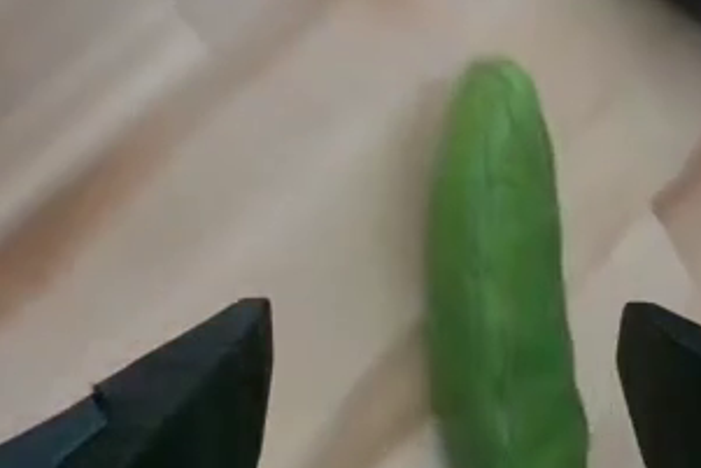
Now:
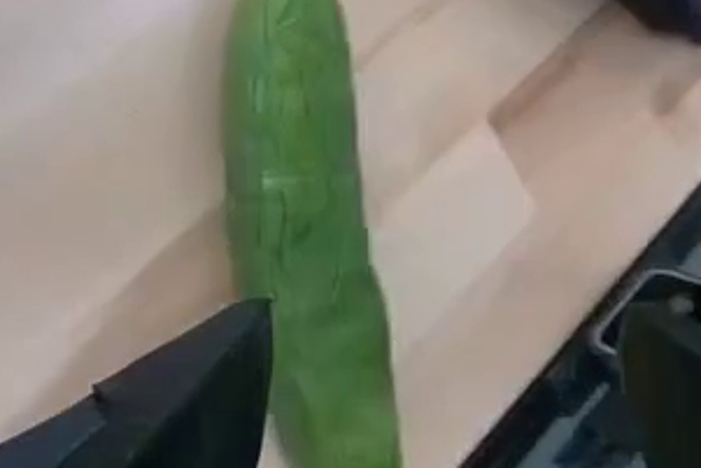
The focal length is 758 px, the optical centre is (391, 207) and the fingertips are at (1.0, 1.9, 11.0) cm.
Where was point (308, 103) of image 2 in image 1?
[526, 236]
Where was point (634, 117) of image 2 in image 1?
out of view
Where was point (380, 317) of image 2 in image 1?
[584, 437]
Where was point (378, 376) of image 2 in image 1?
out of view
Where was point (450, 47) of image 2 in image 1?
[620, 141]
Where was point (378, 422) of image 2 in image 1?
out of view
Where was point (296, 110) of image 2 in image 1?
[516, 244]
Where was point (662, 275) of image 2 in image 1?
out of view
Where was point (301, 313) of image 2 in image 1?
[518, 436]
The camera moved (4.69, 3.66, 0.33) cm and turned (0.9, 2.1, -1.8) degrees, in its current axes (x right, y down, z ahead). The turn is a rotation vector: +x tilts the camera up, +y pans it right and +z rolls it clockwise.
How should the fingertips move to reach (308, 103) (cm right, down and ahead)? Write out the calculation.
In image 1: (526, 236)
Lens distortion: small
Without the rotation = (526, 236) rotated by (-0.9, -2.1, 1.8) degrees = (496, 252)
Parallax in x = 496 − 308 = 188 px
Pixels from centre = 496 − 391 = 105 px
Depth = (focal length × move right − pixels from centre × move ahead) / parallax = (758 × 4.69 − 105 × 0.33) / 188 = (3555.02 − 34.65) / 188 = 3520.37 / 188 = 18.7 cm
Right of the camera = (x − centre x) × depth / focal length = (308 − 391) × 18.7 / 758 = -2.0 cm
Down from the camera = (y − centre y) × depth / focal length = (103 − 207) × 18.7 / 758 = -2.6 cm
From the fingertips = (right, down, depth) − fingertips = (-2.0, -2.6, 18.7) − (1.0, 1.9, 11.0) = (-3.0, -4.5, 7.7) cm
Would the fingertips close on that exact spot? no
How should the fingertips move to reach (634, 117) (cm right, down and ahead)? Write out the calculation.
In image 1: out of view, so can't triangulate
Estimated depth ≈ 29.1 cm
Right of the camera = (x − centre x) × depth / focal length = (634 − 391) × 29.1 / 758 = 9.3 cm
Down from the camera = (y − centre y) × depth / focal length = (117 − 207) × 29.1 / 758 = -3.5 cm
From the fingertips = (right, down, depth) − fingertips = (9.3, -3.5, 29.1) − (1.0, 1.9, 11.0) = (8.3, -5.4, 18.1) cm
Would the fingertips close on that exact spot? no
